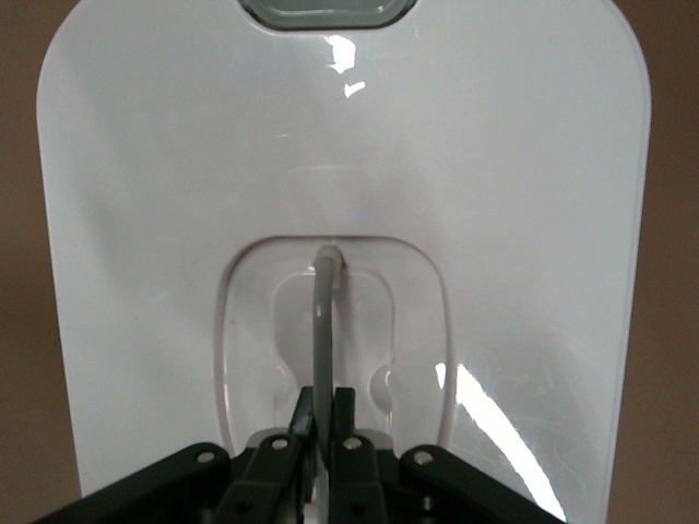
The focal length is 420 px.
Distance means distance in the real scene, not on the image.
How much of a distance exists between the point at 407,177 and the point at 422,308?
0.174ft

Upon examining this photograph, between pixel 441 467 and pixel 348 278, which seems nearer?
pixel 441 467

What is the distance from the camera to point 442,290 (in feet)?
0.561

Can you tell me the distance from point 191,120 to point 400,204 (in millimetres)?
85

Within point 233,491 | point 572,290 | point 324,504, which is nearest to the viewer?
point 233,491

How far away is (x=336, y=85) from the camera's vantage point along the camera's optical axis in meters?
0.152

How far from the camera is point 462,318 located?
17.2 cm

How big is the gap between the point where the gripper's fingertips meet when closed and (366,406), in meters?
0.024

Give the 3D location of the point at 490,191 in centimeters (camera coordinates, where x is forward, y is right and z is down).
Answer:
(15.8, 5.2, -2.8)

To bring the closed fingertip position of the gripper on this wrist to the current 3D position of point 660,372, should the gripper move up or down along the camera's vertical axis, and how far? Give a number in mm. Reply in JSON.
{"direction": "down", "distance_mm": 32}

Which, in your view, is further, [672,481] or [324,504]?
[672,481]

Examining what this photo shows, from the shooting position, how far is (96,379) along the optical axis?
0.575 ft

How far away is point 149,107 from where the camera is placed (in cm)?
15.7

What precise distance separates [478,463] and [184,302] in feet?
0.487

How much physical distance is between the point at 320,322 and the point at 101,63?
12.2 cm

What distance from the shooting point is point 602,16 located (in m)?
0.142

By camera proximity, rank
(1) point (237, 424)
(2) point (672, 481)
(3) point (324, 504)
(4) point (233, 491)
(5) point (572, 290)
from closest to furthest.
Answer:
(4) point (233, 491) → (3) point (324, 504) → (5) point (572, 290) → (1) point (237, 424) → (2) point (672, 481)

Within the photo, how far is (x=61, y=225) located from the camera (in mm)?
159

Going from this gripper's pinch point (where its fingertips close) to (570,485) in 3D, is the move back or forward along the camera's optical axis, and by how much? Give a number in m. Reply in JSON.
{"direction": "forward", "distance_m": 0.023}

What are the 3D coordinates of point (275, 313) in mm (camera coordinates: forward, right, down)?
(175, -32, 19)

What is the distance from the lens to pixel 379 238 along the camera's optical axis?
169 mm

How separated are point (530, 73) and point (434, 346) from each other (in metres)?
0.108

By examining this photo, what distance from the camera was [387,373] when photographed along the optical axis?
0.583ft

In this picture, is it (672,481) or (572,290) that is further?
(672,481)

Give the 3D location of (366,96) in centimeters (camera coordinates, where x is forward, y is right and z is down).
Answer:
(15.3, 0.5, -6.2)

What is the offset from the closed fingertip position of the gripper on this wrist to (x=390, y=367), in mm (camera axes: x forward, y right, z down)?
(13, 26, -20)

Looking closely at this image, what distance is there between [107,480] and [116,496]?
11.6cm
